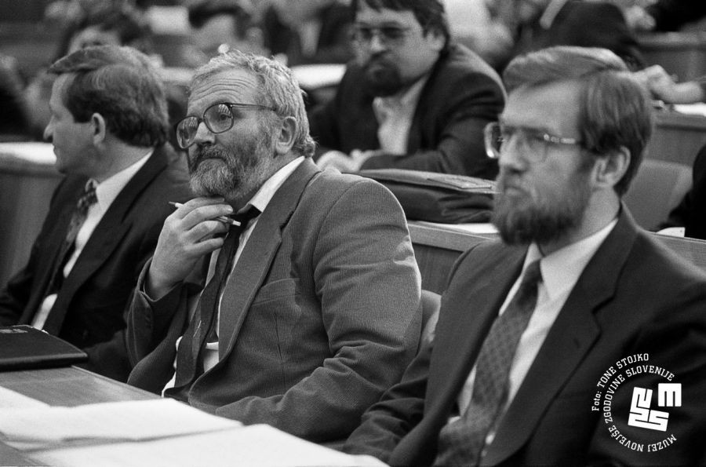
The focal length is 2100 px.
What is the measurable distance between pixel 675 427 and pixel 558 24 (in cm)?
623

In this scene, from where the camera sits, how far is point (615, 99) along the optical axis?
323 centimetres

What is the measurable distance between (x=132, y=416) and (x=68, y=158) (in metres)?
3.17

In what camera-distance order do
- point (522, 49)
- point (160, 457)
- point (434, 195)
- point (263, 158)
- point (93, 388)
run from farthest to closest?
1. point (522, 49)
2. point (434, 195)
3. point (263, 158)
4. point (93, 388)
5. point (160, 457)

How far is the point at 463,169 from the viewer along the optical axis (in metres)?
7.36

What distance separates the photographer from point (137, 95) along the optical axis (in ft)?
21.1

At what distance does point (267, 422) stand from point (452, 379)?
30.1 inches

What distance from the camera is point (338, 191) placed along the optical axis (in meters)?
4.52

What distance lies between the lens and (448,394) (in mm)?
3377

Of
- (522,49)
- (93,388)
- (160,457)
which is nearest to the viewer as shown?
(160,457)

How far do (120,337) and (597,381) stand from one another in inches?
102

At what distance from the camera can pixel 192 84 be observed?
5047mm

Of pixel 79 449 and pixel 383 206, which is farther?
pixel 383 206

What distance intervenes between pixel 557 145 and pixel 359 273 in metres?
1.02

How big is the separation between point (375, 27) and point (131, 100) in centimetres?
189

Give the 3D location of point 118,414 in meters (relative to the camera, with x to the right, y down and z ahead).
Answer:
(-0.37, 0.29, 3.34)

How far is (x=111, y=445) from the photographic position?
3.08 meters

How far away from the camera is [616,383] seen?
10.00ft

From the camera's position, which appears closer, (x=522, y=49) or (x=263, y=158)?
(x=263, y=158)

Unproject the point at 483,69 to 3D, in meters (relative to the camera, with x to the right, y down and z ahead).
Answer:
(0.49, -0.61, 7.79)

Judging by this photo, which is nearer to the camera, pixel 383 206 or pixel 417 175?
pixel 383 206

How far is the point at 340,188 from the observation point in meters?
4.53

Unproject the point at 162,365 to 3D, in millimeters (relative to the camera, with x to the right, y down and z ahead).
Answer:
(-434, 300, 4777)
